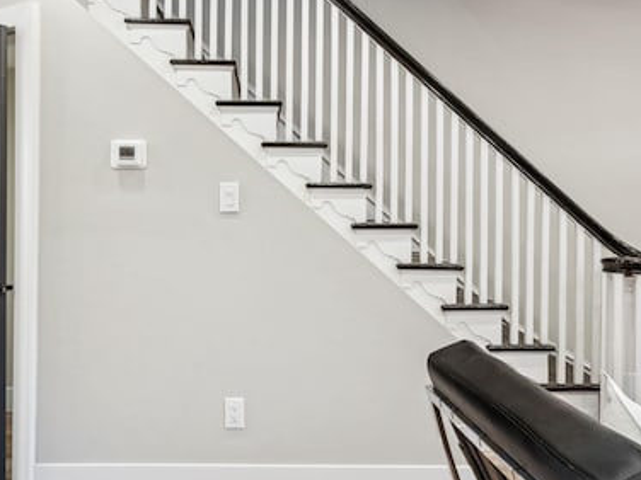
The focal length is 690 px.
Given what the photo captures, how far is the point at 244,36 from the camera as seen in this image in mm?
3415

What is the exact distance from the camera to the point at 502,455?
104 cm

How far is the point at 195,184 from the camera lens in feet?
10.0

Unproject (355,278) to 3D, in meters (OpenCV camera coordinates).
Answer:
(0.15, 0.17, 3.11)

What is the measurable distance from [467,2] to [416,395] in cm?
266

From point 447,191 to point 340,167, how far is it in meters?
0.75

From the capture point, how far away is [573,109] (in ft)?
14.9

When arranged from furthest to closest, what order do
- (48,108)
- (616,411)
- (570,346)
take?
(570,346)
(48,108)
(616,411)

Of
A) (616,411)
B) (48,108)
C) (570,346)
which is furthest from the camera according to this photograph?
(570,346)

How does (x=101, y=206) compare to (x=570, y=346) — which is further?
(x=570, y=346)

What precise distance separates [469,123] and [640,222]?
6.41 ft

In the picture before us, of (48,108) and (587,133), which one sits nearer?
(48,108)

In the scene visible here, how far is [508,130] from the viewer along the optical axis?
452 cm

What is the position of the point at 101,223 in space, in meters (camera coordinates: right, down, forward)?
(-0.99, -0.07, 3.04)

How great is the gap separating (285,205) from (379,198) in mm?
1055

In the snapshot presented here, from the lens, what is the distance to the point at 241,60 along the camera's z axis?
12.9 ft

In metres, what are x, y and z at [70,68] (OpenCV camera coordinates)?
(-1.13, -0.77, 3.00)

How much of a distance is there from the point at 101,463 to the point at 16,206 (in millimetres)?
1222

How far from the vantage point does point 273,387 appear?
310 centimetres

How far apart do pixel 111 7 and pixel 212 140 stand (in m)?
0.92

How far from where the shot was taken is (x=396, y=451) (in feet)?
10.2

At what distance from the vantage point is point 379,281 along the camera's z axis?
3.12 m
